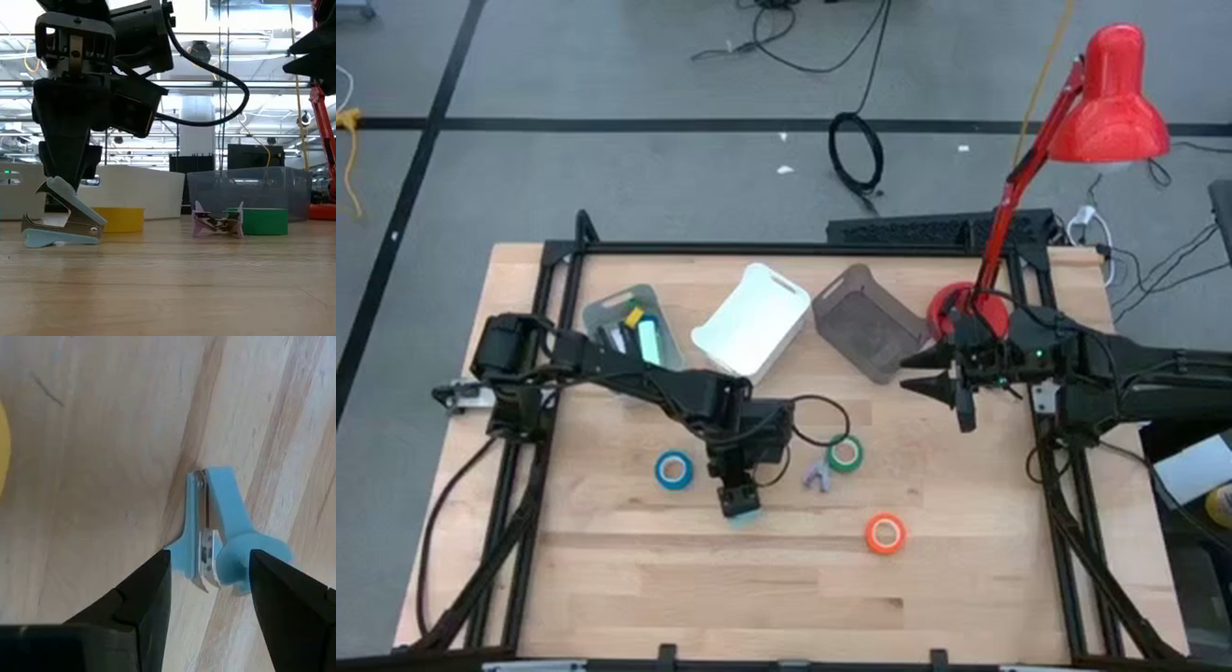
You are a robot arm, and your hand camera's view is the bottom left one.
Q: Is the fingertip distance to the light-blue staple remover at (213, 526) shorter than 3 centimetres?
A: yes
